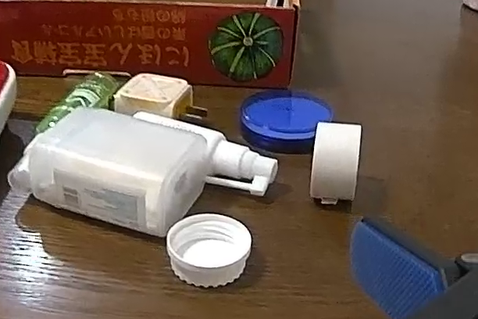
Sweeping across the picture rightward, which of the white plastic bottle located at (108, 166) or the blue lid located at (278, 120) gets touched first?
The white plastic bottle.
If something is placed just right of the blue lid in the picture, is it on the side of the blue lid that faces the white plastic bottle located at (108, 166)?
No.
